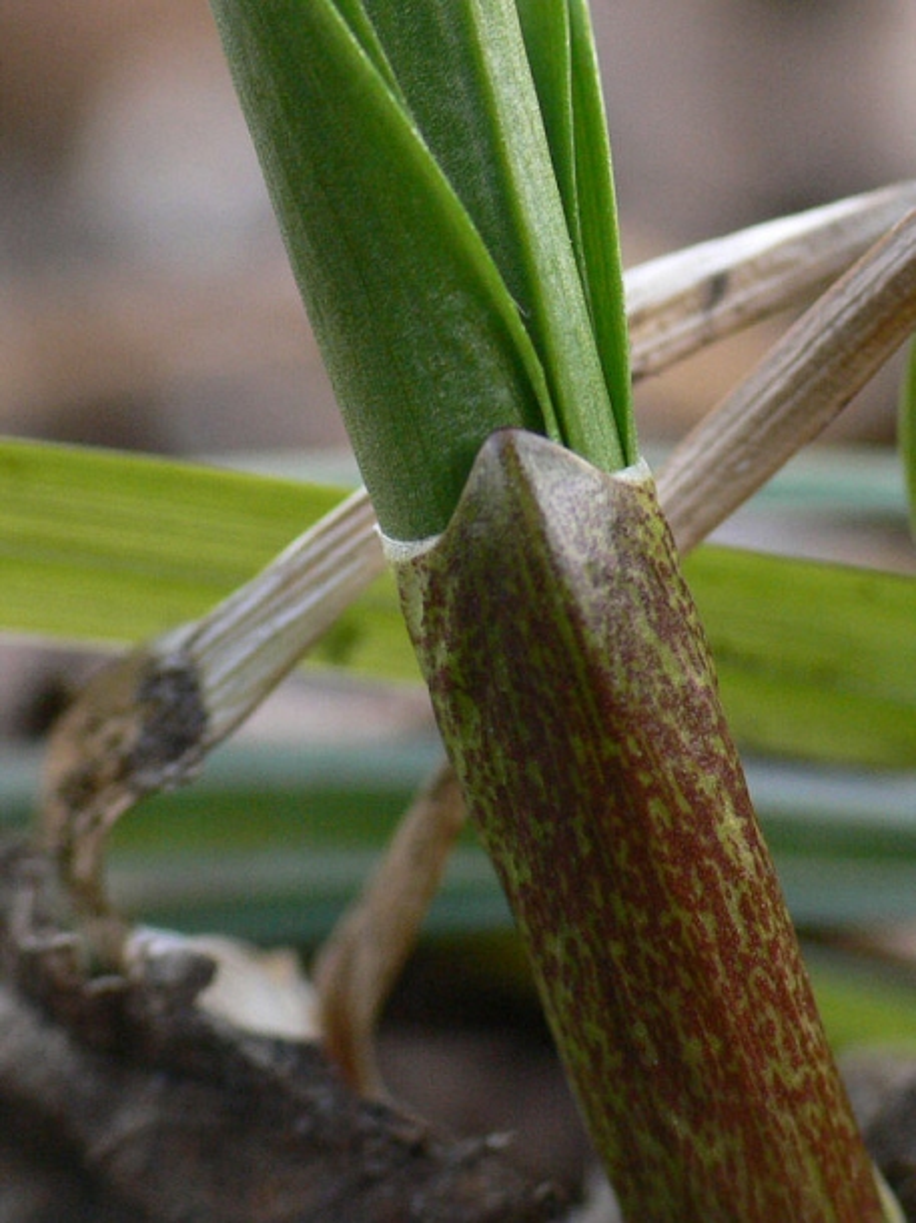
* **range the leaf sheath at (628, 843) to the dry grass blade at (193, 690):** 3 centimeters
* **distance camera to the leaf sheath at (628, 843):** 9 centimeters
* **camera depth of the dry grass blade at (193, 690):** 11 centimeters
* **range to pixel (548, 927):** 9 centimeters
